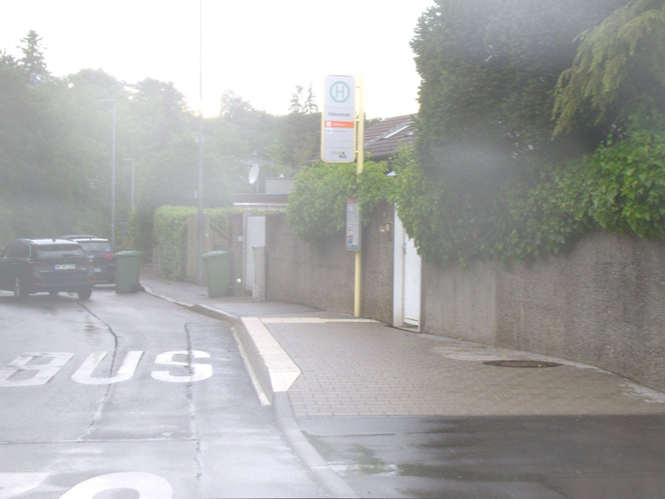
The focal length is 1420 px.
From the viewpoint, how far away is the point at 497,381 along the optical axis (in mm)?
12553

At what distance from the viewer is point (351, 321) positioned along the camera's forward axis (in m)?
20.7

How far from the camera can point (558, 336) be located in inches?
579

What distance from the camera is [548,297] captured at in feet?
49.0

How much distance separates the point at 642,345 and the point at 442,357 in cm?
246

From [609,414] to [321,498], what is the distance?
401cm

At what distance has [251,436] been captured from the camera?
1046 cm

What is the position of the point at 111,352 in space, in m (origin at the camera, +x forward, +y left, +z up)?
(17.44, 2.72, -1.26)

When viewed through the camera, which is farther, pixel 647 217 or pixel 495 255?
pixel 495 255

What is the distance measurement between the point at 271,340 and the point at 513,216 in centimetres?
328

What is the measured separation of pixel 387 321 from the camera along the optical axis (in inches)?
811

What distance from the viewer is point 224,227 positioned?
129 ft

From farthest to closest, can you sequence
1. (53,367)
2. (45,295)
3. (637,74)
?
(45,295)
(53,367)
(637,74)

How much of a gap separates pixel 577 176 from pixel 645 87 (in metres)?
1.05

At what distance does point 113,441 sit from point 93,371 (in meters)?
4.94

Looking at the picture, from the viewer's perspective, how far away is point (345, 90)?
2148cm

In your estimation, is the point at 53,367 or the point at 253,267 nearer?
the point at 53,367

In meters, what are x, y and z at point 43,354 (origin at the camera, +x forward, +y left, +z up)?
(17.32, 3.52, -1.27)

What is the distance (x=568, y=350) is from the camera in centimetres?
1443

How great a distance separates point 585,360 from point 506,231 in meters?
2.29

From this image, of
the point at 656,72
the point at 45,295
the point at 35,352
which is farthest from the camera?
the point at 45,295

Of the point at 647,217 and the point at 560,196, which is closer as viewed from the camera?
the point at 647,217

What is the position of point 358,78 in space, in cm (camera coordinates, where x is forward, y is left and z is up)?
(2155, -40, 257)
